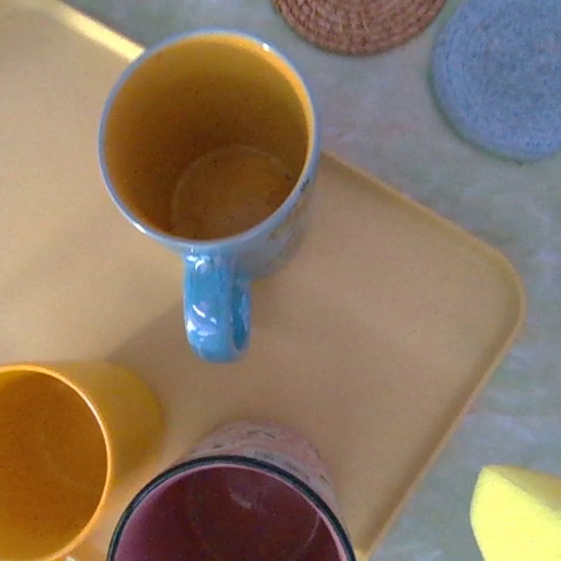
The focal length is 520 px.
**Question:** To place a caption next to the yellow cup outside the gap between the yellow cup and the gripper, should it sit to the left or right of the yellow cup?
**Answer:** left

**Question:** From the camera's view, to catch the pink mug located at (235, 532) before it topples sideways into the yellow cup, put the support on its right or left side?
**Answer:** left

